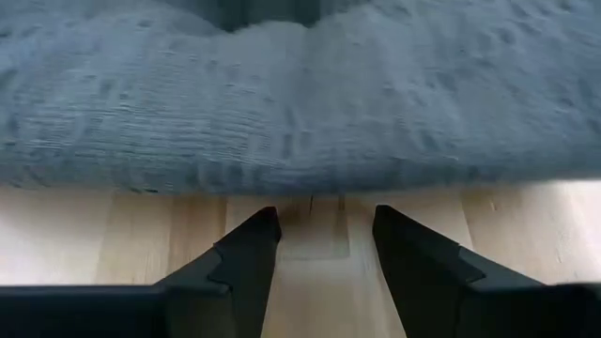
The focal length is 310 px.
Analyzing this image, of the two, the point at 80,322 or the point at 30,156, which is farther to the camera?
the point at 30,156

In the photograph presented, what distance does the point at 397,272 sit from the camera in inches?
3.40

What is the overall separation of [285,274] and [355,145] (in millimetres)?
50

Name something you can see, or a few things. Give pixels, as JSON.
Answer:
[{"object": "towel", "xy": [300, 103]}]

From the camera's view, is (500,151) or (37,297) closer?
(37,297)

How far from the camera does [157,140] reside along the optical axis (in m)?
0.096

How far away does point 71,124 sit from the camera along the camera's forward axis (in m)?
0.099

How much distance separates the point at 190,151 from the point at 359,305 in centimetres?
7.6

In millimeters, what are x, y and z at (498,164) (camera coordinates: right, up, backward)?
(59, 2, -91)

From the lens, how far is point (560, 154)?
3.55 inches

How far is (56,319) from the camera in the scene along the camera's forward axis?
3.5 cm

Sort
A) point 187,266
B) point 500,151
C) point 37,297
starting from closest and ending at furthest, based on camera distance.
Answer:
point 37,297, point 187,266, point 500,151

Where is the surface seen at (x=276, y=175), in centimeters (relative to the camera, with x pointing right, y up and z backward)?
(-0.7, -0.1, -9.1)

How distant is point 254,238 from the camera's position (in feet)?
0.254

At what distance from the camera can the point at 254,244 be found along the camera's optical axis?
7.4cm

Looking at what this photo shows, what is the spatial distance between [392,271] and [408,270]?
0.42 inches

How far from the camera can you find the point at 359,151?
9.2 centimetres
